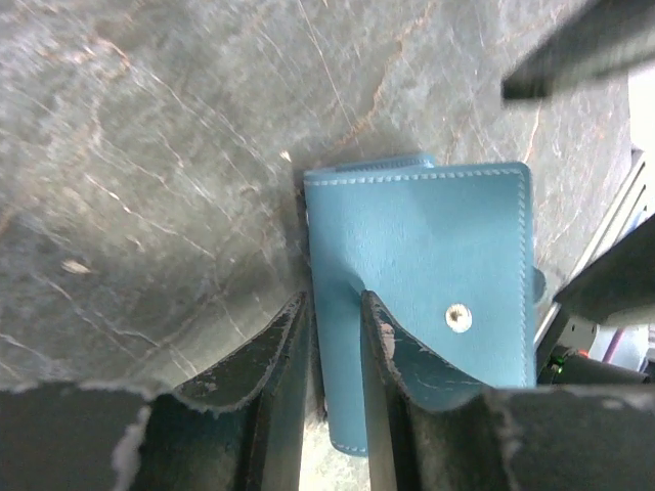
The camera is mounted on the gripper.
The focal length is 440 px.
What's the camera depth reading for the holder at pixel x=431, y=235?
A. 9.2 centimetres
B. 14.7 centimetres
C. 23.7 centimetres
D. 38.0 centimetres
B
how far point x=475, y=372 from the holder at pixel x=431, y=235
A. 5.2 centimetres
B. 10.1 centimetres
C. 19.8 centimetres
D. 2.7 centimetres
A
From the camera's point of view, is point x=134, y=83 more than 5 centimetres away?
A. Yes
B. No
A
What distance separates point x=475, y=372 from the camera?
A. 15.5 centimetres
B. 31.4 centimetres
C. 7.6 centimetres
D. 63.6 centimetres
A
Depth check: which is nearer the camera, point x=652, y=292 or point x=437, y=164?
A. point x=437, y=164
B. point x=652, y=292
B
camera to point x=116, y=165 distance pls
A. 11.6 centimetres
B. 7.4 centimetres
C. 3.0 centimetres
D. 4.7 centimetres
A
